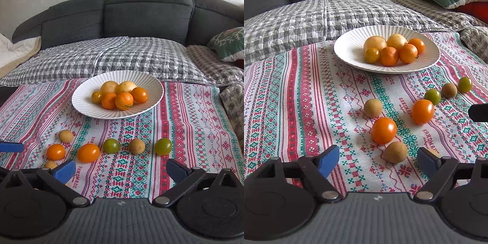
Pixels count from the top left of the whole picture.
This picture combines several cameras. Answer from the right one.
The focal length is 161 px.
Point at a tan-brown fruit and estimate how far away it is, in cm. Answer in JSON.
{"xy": [395, 152], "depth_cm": 17.6}
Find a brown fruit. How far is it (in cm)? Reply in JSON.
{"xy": [449, 90], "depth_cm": 25.3}
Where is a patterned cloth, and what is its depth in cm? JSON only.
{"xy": [296, 102], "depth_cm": 22.9}
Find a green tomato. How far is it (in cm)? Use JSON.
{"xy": [432, 96], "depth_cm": 23.7}
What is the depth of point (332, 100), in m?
0.236
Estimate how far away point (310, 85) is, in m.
0.260
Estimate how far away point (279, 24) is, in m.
0.339
